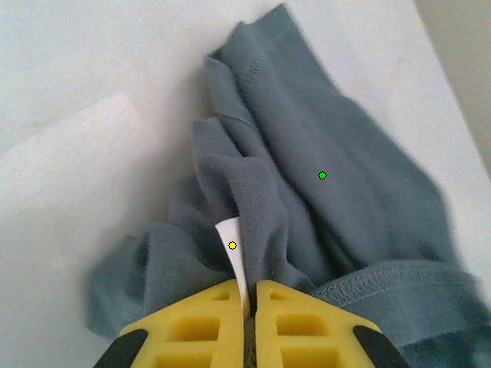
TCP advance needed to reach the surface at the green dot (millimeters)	83
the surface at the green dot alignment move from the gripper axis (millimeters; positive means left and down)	-40, -3
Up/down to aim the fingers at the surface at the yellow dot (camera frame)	up
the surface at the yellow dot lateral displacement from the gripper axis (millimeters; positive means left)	+6
